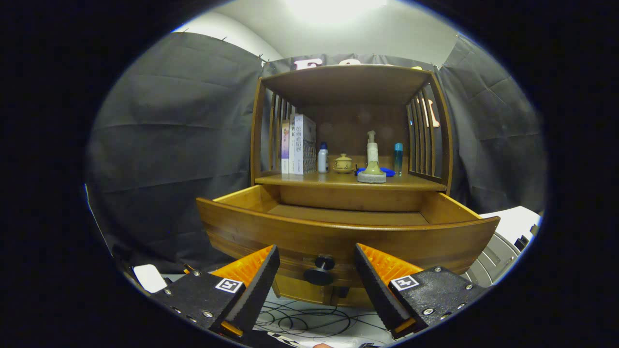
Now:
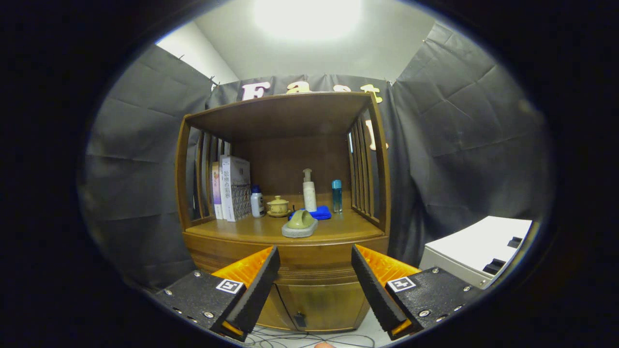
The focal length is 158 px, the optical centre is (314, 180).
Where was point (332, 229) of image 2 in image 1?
[400, 181]
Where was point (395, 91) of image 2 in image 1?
[443, 75]
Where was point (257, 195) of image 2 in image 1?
[324, 151]
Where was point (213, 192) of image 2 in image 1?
[282, 147]
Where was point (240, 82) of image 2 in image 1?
[291, 59]
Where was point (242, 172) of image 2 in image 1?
[311, 130]
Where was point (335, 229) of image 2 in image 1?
[402, 181]
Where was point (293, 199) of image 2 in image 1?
[356, 159]
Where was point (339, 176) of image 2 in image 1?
[400, 141]
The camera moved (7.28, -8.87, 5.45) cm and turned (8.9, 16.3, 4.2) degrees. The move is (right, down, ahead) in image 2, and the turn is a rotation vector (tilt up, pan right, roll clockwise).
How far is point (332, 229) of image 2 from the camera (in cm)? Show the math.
Match in image 1: (400, 181)
Lens distortion: too large to triangulate
Depth ≈ 38.6 cm
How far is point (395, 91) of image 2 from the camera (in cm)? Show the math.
Match in image 1: (443, 75)
Lens distortion: too large to triangulate
Depth ≈ 111.8 cm
